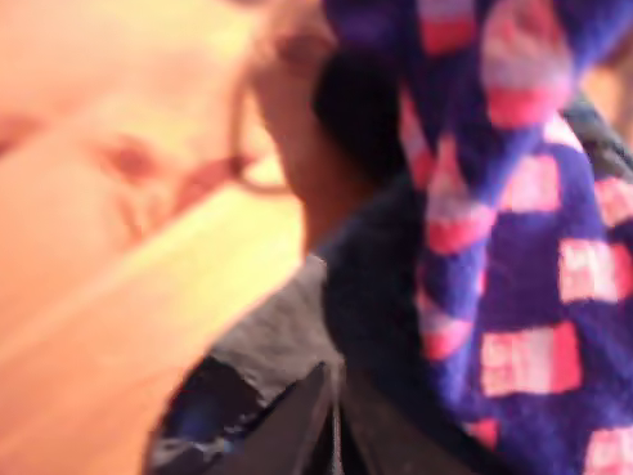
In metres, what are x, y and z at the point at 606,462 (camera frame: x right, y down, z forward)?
(0.062, 0.049, 0.124)

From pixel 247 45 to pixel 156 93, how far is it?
3.5 cm

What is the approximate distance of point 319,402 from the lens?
0.108 metres

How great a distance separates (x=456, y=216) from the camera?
0.385 ft

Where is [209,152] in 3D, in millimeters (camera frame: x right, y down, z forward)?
(-33, -26, 181)

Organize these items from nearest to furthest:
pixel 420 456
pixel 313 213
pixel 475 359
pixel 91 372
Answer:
pixel 420 456
pixel 475 359
pixel 91 372
pixel 313 213

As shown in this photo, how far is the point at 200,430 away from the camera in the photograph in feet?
0.475

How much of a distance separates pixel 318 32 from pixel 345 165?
5.1 cm

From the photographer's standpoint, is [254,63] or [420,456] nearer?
[420,456]

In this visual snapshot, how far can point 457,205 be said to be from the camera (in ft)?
0.381

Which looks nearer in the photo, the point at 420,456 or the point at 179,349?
the point at 420,456

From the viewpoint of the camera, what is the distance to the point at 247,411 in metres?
0.146

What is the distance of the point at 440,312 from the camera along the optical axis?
12.7cm

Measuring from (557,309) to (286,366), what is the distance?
6.8 centimetres

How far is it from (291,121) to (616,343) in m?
0.113

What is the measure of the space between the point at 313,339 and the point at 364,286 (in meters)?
0.020

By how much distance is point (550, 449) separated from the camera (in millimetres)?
127

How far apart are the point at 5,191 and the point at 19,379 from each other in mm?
55

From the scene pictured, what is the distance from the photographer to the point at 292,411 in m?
0.104

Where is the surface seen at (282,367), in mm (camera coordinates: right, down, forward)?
(-9, 34, 150)

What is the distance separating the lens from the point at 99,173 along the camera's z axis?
0.175 meters

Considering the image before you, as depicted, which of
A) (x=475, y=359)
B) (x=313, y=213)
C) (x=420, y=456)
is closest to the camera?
(x=420, y=456)

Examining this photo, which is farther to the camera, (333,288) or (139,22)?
(139,22)
